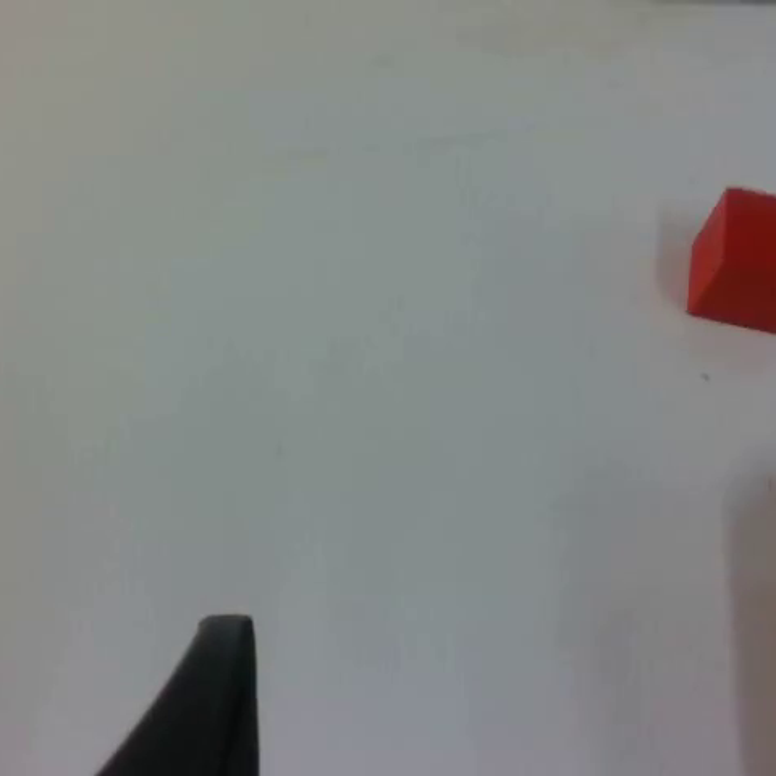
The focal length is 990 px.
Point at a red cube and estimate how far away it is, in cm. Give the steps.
Pixel: (741, 262)
Opposite edges: (738, 325), (746, 189)
Apparent size = sqrt((746 - 738)^2 + (325 - 189)^2) = 136 px
True size ≈ 6.6 cm
Distance = focal length * true size / apparent size = 990 * 6.6 / 136 = 48.0 cm
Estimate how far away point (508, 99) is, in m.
0.58
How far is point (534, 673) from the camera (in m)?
0.42
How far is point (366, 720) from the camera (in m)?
0.41
